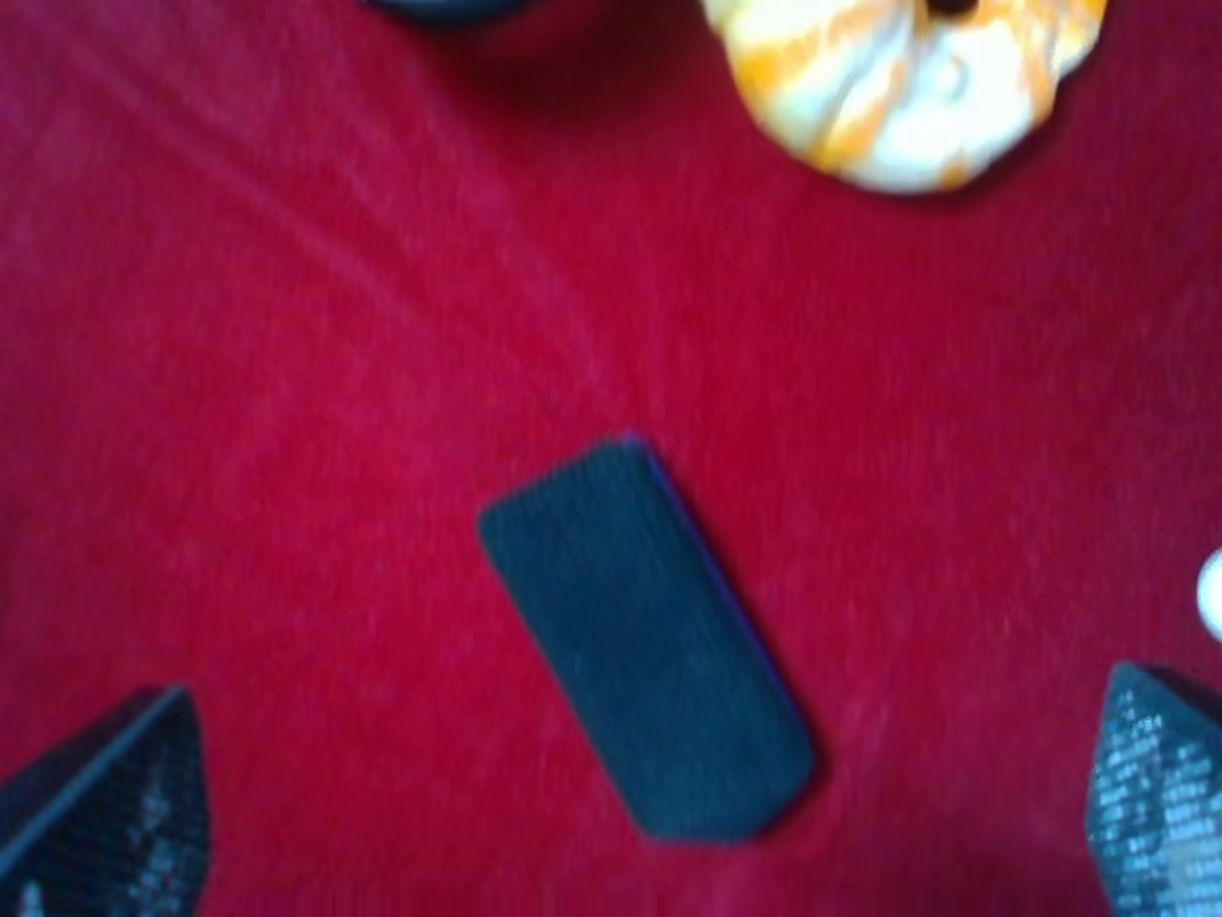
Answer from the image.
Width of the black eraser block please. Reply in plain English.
Side to side, the width of the black eraser block is about 0.055 m.
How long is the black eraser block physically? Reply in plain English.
The length of the black eraser block is about 0.117 m.
